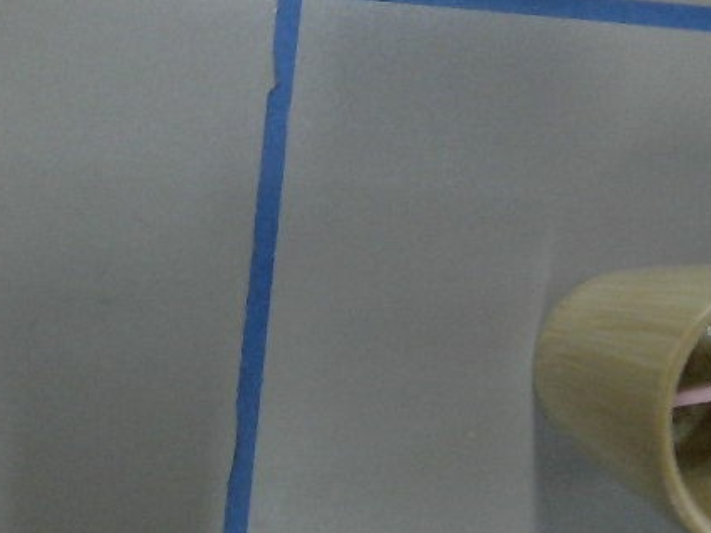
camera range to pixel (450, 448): 0.32 m
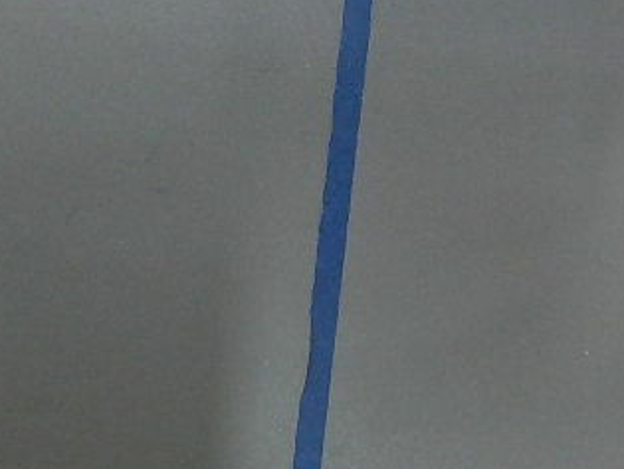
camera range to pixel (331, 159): 0.32 m
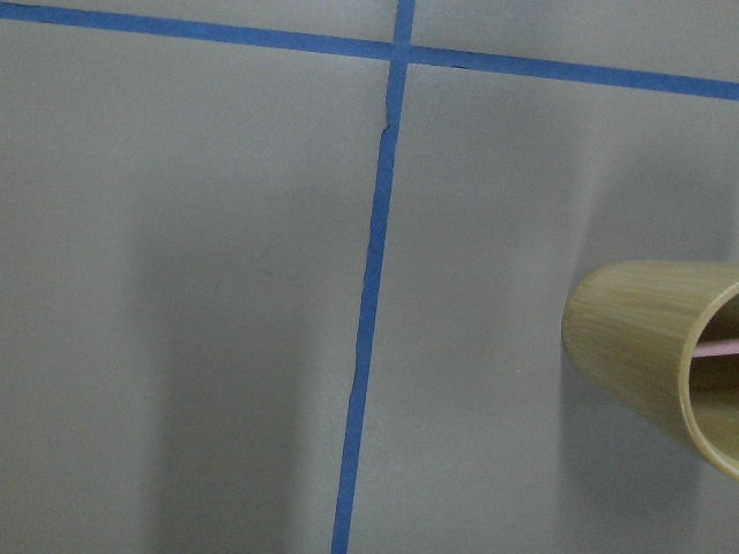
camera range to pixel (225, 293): 0.32 m
